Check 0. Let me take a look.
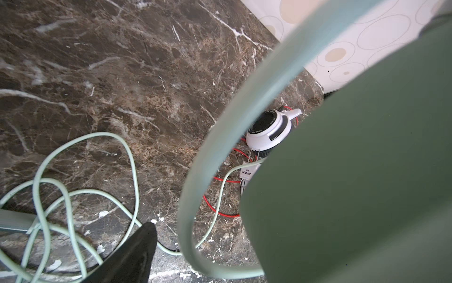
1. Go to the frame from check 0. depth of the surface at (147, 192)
0.232 meters
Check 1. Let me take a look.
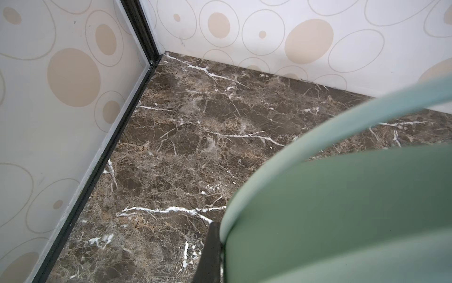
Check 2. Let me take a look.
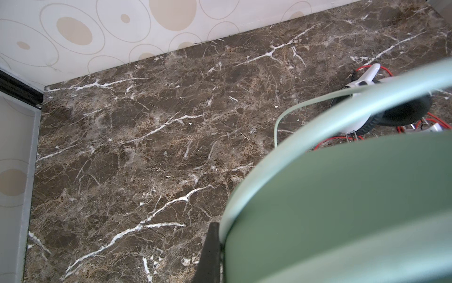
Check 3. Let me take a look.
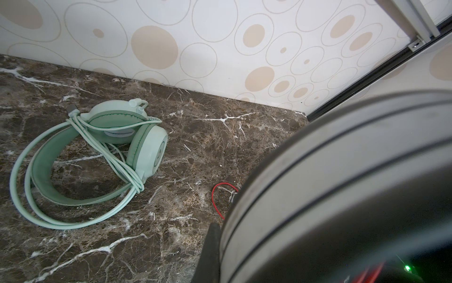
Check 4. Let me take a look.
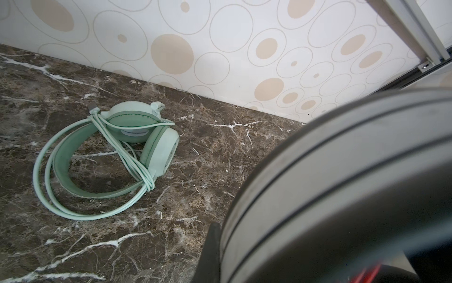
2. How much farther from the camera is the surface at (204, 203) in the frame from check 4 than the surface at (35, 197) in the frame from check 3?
0.125 meters
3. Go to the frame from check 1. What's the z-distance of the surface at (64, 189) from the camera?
0.343 meters
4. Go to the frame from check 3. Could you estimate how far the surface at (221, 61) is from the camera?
0.457 meters
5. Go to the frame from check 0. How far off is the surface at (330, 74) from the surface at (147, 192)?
0.716 meters
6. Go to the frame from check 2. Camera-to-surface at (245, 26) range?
0.450 meters
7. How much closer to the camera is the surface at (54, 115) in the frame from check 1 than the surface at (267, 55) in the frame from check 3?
0.174 meters
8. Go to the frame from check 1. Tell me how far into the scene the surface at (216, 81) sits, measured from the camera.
0.453 meters
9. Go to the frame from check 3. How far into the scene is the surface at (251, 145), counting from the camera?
0.531 meters
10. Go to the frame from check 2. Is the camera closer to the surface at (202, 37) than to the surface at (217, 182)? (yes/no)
no
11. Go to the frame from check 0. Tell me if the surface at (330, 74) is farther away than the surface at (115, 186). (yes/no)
yes
